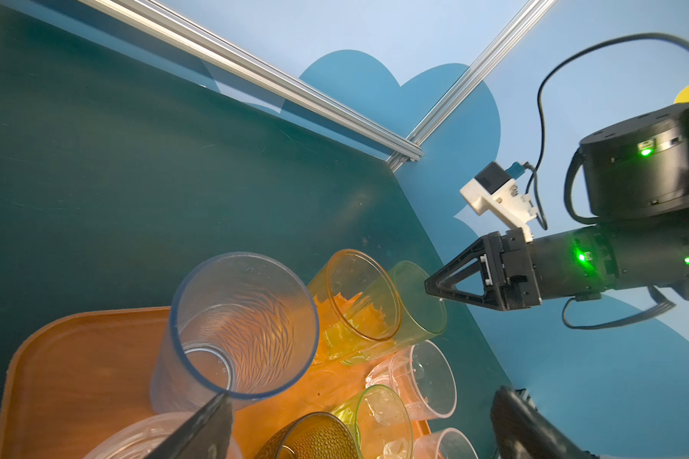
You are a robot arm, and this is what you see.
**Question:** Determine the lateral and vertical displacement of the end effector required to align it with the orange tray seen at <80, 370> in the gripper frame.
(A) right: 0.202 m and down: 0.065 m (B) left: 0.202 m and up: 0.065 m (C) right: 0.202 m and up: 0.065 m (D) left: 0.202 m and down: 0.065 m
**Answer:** (D) left: 0.202 m and down: 0.065 m

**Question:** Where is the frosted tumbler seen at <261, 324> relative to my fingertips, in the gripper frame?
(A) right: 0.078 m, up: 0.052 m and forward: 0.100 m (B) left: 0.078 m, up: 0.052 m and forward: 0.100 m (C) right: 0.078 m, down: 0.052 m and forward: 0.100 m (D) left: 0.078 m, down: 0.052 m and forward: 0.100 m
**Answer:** (D) left: 0.078 m, down: 0.052 m and forward: 0.100 m

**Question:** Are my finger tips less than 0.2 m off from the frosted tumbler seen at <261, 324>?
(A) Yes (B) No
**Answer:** (A) Yes

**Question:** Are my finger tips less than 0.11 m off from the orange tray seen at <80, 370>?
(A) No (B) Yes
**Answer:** (A) No

